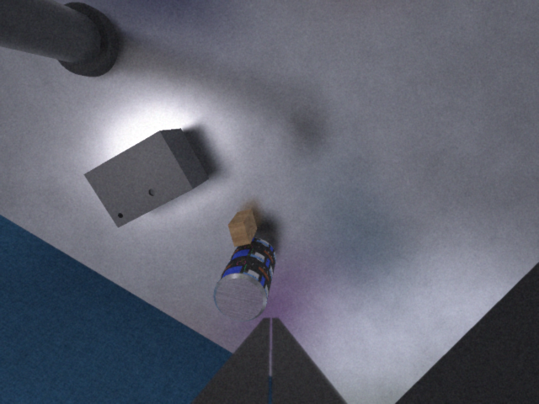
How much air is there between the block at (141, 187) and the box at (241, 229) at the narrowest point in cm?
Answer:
6.5
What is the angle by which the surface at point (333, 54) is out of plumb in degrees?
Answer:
90
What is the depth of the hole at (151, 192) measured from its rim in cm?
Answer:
0.5
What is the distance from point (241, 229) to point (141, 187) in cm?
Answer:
14.2
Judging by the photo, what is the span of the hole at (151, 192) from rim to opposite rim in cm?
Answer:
0.9
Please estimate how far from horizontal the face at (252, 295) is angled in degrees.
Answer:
0
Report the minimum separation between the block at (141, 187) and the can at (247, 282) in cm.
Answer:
10.7
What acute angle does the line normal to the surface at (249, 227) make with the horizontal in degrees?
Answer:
1
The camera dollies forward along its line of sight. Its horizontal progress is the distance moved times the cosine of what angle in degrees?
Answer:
73
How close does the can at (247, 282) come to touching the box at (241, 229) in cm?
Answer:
1.1
